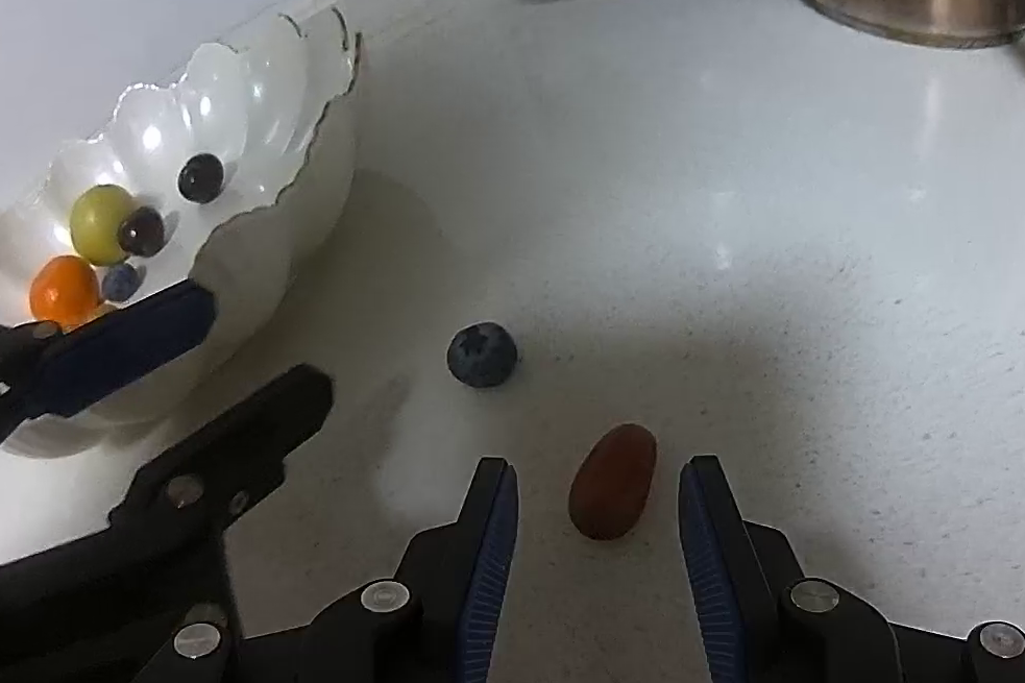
What should the robot do to move the dark red oval fruit at column 612, row 496 to where the blueberry at column 482, row 356 is? Give the distances along the camera's left/right, up/down and forward/back.
Answer:
3.9 centimetres to the left, 3.2 centimetres up, 3.9 centimetres forward
in this photo, which way does the white scalloped bowl at column 297, row 171 have to slide to end up at the blueberry: right or left?
Answer:
Right
Would you say the dark red oval fruit at column 612, row 496 is narrower than 3 centimetres?
Answer:
Yes
Would a finger opening of 4 centimetres be too small for the blueberry?
Answer:
No
With respect to the image's vertical axis, is the dark red oval fruit at column 612, row 496 displaced down or up from the white scalloped bowl at column 297, row 171?
Answer:
Down
